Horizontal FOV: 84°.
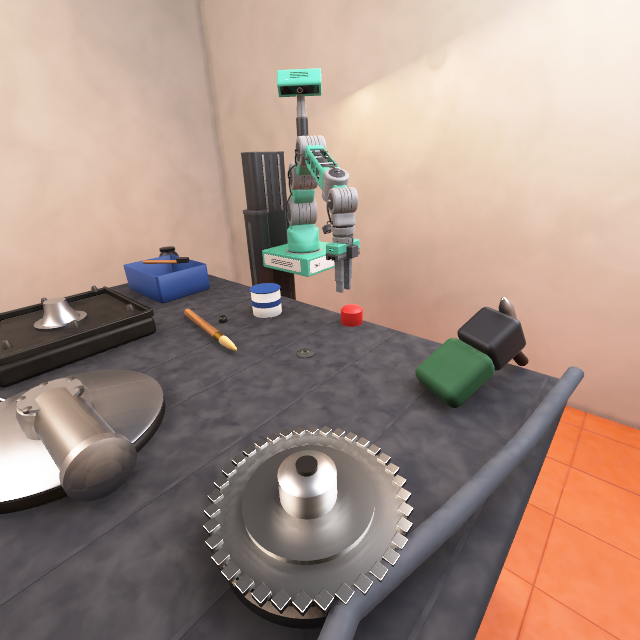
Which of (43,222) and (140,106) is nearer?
(43,222)

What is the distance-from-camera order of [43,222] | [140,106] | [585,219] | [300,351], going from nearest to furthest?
[300,351] → [585,219] → [43,222] → [140,106]

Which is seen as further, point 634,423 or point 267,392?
point 634,423

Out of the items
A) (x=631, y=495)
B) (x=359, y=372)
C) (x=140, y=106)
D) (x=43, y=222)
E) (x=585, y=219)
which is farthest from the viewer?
(x=140, y=106)

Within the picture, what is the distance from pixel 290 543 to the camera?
0.43 m

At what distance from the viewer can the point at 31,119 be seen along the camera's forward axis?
6.829ft

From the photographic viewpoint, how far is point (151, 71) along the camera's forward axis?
2.48 metres

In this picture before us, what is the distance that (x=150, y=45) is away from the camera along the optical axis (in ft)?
8.01

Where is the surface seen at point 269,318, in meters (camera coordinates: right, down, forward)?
(-0.171, -0.005, 1.210)

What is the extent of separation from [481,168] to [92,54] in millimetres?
2434

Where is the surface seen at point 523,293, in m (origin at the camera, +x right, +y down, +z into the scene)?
(1.031, -0.134, 1.807)

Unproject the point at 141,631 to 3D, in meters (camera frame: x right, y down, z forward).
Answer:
(-0.204, 0.355, 0.407)

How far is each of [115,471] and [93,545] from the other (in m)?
0.10

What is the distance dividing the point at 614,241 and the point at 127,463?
1.90m

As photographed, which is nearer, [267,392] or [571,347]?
[267,392]

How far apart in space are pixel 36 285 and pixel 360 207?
2139 millimetres

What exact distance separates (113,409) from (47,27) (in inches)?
99.78

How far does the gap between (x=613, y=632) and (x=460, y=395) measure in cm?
90.5

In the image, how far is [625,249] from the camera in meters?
1.49

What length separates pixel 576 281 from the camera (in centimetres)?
164.1

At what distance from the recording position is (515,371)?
0.86 metres

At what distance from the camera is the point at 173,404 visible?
0.79 meters

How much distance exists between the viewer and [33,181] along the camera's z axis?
7.073 feet
